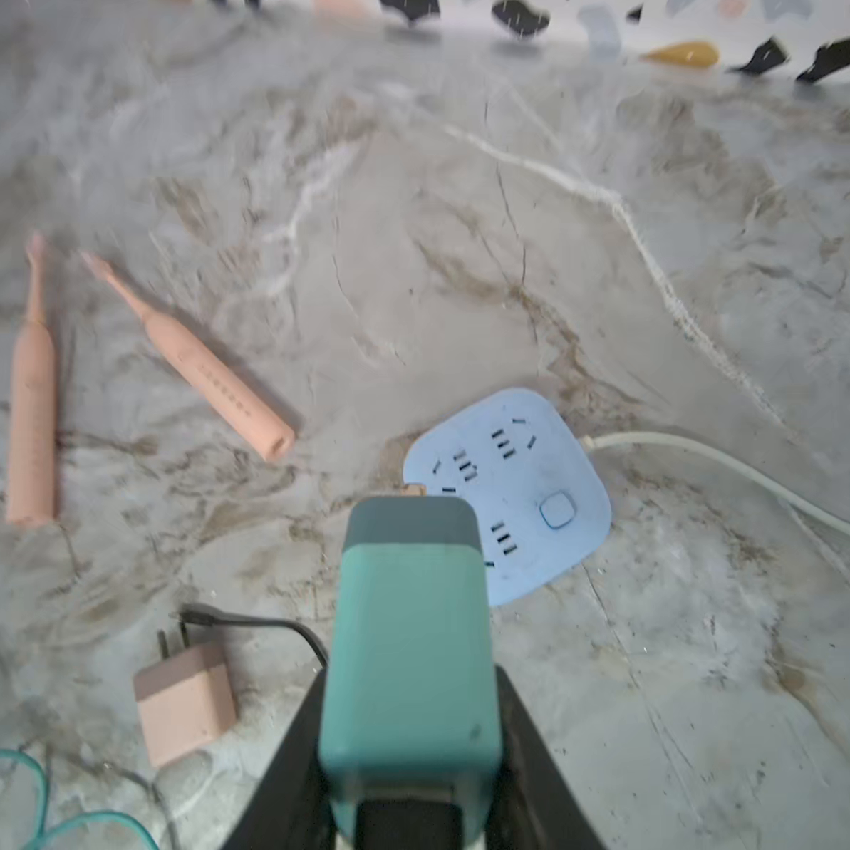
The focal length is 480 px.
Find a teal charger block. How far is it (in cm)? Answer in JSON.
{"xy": [410, 741], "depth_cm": 6.3}
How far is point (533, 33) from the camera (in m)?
0.41
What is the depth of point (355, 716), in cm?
6.5
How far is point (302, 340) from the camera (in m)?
0.34
